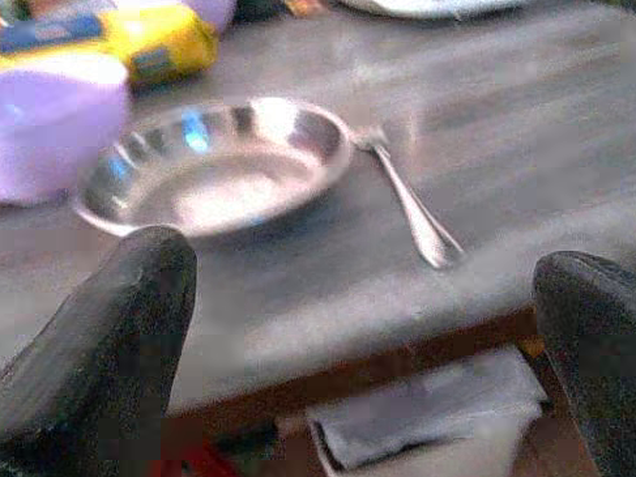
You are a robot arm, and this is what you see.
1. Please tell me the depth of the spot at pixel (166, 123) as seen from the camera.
The camera is 33.7 cm from the spot at pixel (166, 123).
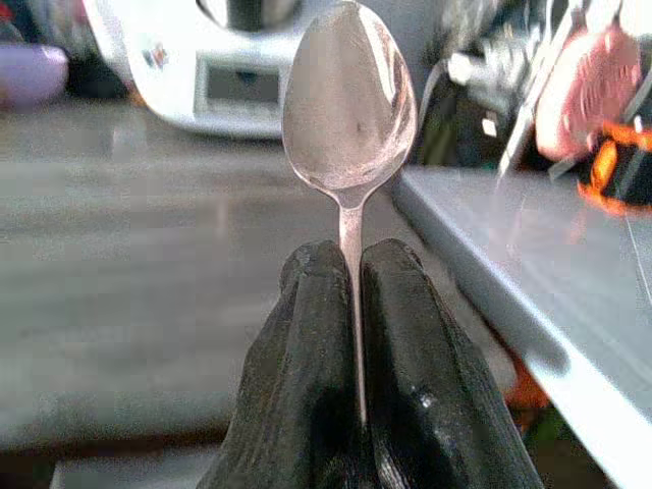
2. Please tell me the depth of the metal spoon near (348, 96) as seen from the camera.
The camera is 12.7 cm from the metal spoon near (348, 96).
